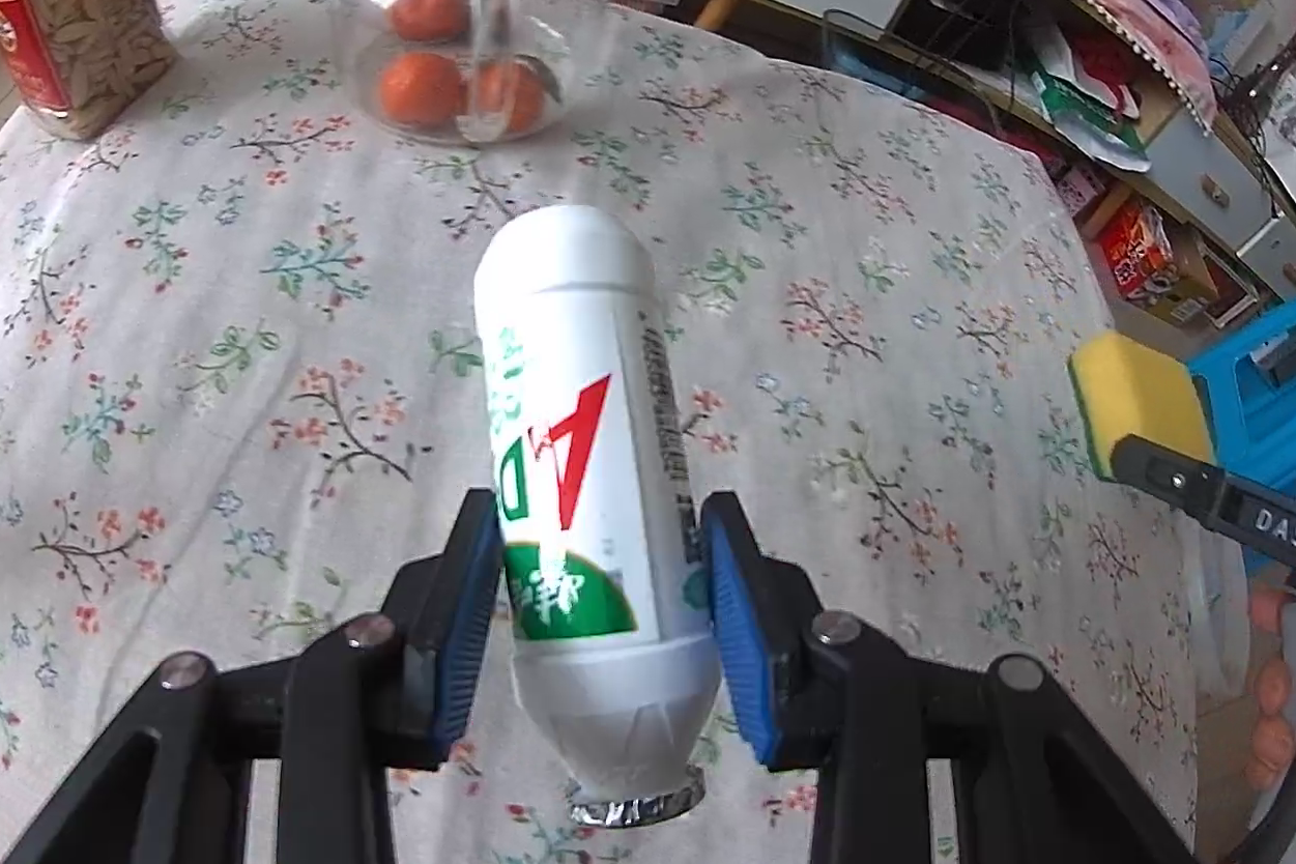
[request] Horizontally, relative to the sponge, is the floral cloth at (188, 347) left or right in the picture? Answer in JSON.
[reply] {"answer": "left"}
[request] To put the white plastic drink bottle where the floral cloth at (188, 347) is, should it go right or left in the photo? Answer in JSON.
[reply] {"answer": "left"}
[request] if the fingers only open to 5 centimeters, is the white plastic drink bottle too wide for them? Answer in JSON.
[reply] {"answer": false}
[request] If the robot picked up the sponge and set it down at the white plastic drink bottle, would the object move farther from the camera or closer to the camera? Answer in JSON.
[reply] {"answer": "closer"}
